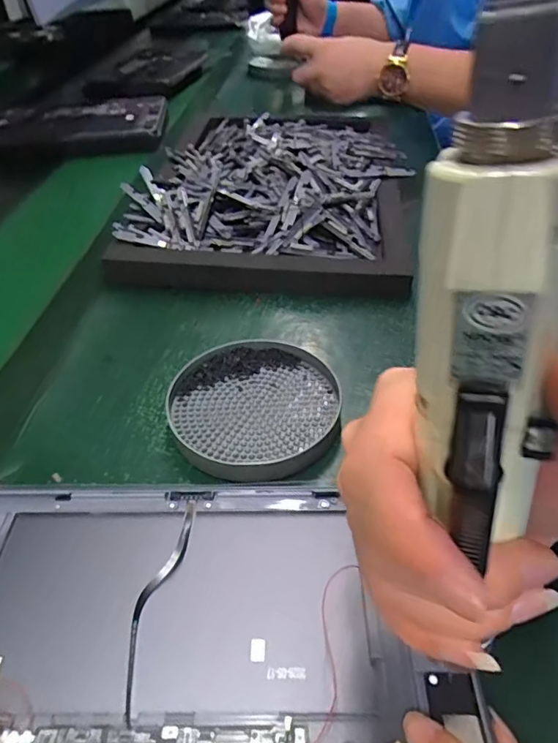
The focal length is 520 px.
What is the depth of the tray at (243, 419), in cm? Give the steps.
Opposite edges: (165, 411), (341, 411)
Real span ≈ 11.9 cm
Span in the image = 341 − 165 = 176 px
Distance from the camera = focal length × real span ÷ span in the image = 520 × 11.9 ÷ 176 = 35.2 cm
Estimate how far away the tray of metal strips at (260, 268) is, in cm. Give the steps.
Opposite edges: (109, 242), (415, 252)
Real span ≈ 34.3 cm
Span in the image = √((415 − 109)² + (252 − 242)²) = 306 px
Distance from the camera = focal length × real span ÷ span in the image = 520 × 34.3 ÷ 306 = 58.3 cm
